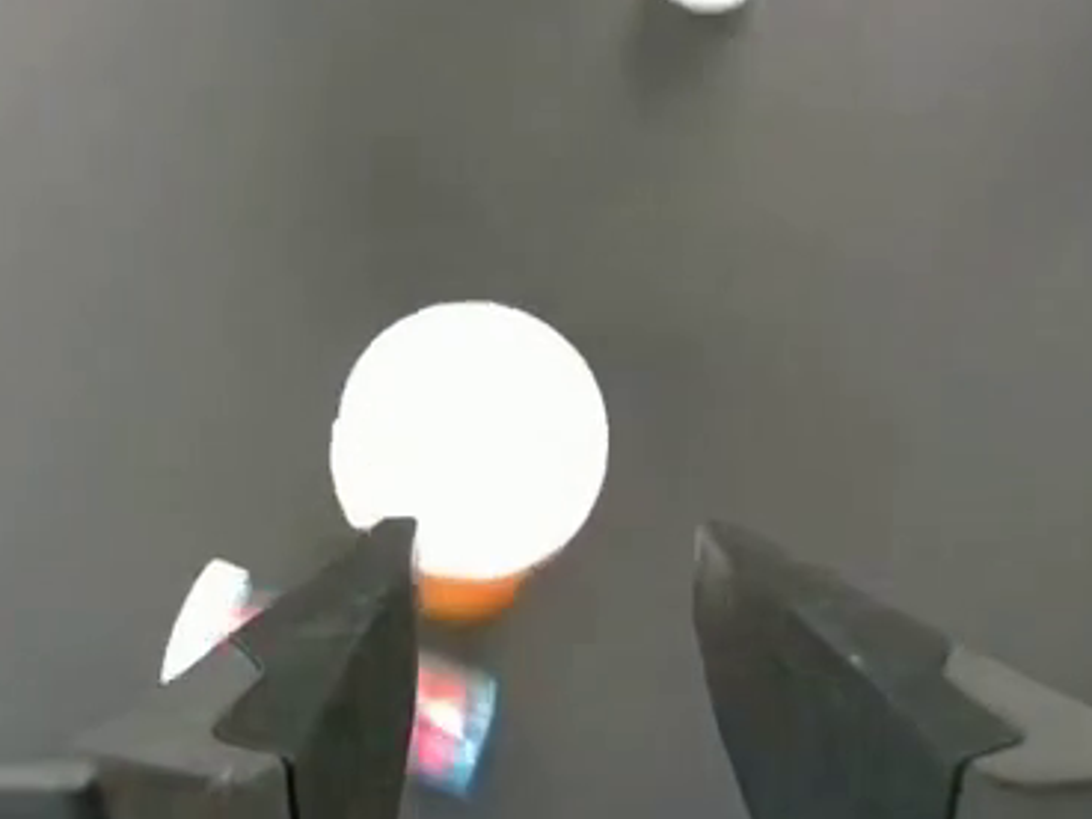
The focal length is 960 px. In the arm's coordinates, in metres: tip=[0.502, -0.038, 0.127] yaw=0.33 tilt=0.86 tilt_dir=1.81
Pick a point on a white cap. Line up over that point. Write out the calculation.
White cap: at (467, 431)
Spot straight below the gripper: (477, 711)
Error right in the picture ~ -0.007 m
Error up in the picture ~ 0.036 m
Picture right, in the arm's axes = (cos(yaw), sin(yaw)) = (cos(0.33), sin(0.33)) = (0.946, 0.324)
Picture up, in the arm's axes = (-sin(yaw), cos(yaw)) = (-0.324, 0.946)
Move = error right * picture right + error up * picture up = -0.007 * (0.946, 0.324) + 0.036 * (-0.324, 0.946) = (-0.018, 0.032) m
New position = tip + move = (0.502, -0.038) + (-0.018, 0.032) = (0.484, -0.006) m
Distance to move = sqrt((-0.018)**2 + 0.032**2) = 0.037 m
Already lined up (within 0.02 m)? 0.037 >= 0.02, so no
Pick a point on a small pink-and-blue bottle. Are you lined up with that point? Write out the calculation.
Small pink-and-blue bottle: at (452, 728)
Spot straight below the gripper: (477, 711)
Error right in the picture ~ -0.005 m
Error up in the picture ~ -0.003 m
Picture right, in the arm's axes = (cos(yaw), sin(yaw)) = (cos(0.33), sin(0.33)) = (0.946, 0.324)
Picture up, in the arm's axes = (-sin(yaw), cos(yaw)) = (-0.324, 0.946)
Move = error right * picture right + error up * picture up = -0.005 * (0.946, 0.324) + (-0.003) * (-0.324, 0.946) = (-0.004, -0.004) m
New position = tip + move = (0.502, -0.038) + (-0.004, -0.004) = (0.498, -0.042) m
Distance to move = sqrt((-0.004)**2 + (-0.004)**2) = 0.006 m
Lined up (within 0.02 m)? 0.006 < 0.02, so yes
